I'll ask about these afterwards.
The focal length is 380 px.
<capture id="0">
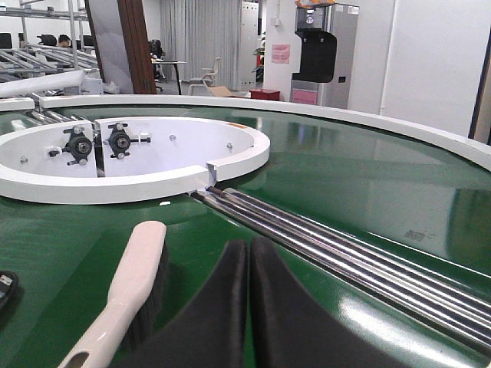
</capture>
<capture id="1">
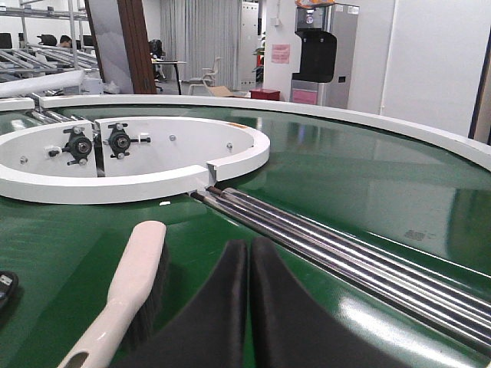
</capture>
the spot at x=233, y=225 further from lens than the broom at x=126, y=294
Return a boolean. True
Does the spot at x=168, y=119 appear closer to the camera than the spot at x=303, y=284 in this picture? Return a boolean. False
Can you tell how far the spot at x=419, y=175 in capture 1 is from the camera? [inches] That's 32.2 inches.
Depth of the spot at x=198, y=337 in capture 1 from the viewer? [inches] Roughly 2.6 inches.
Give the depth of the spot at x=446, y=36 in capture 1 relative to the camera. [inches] Close to 118.9 inches.
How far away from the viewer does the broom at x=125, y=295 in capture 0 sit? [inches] Maybe 12.1 inches.
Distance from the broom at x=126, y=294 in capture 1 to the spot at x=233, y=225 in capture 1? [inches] Close to 10.7 inches.
